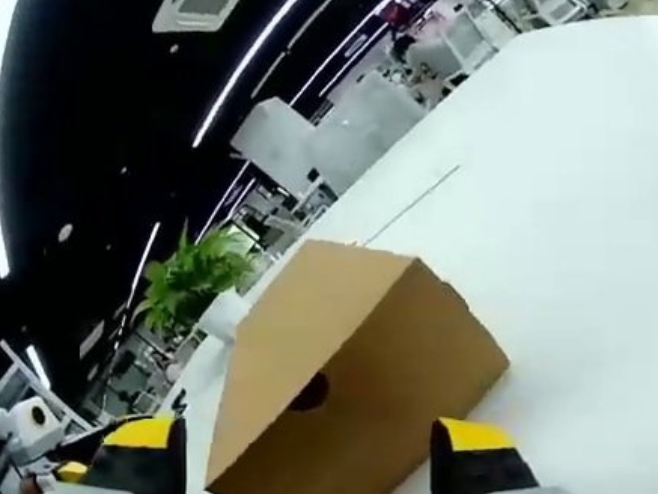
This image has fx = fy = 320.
the spot at (x=377, y=404) compared to the spot at (x=494, y=109), nearer:
spot at (x=377, y=404)
farther object (the spot at (x=532, y=204) | the spot at (x=529, y=375)):
spot at (x=532, y=204)
depth of the spot at (x=139, y=429) (mm):
80
the spot at (x=551, y=285) camera range (mm):
164
estimated depth of the spot at (x=351, y=130) (mm):
1155
the spot at (x=377, y=404)–the spot at (x=351, y=130) distance (mm):
1148
